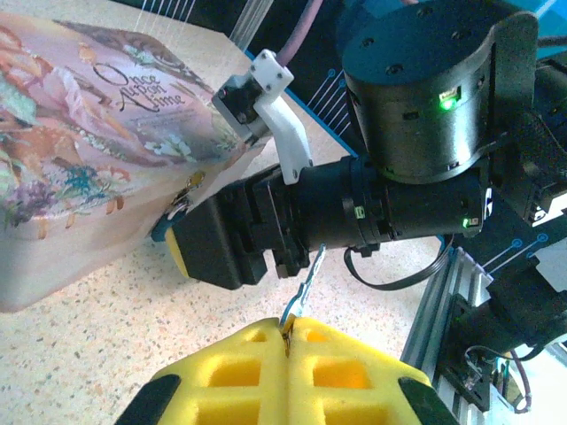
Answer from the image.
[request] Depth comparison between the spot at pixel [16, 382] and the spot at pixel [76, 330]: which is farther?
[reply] spot at pixel [76, 330]
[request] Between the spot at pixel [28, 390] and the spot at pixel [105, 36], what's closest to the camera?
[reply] spot at pixel [28, 390]
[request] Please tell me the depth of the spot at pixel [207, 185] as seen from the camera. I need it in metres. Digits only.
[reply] 0.284
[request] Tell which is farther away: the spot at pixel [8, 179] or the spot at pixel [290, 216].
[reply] spot at pixel [290, 216]
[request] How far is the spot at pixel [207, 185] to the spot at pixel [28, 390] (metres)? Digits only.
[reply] 0.172
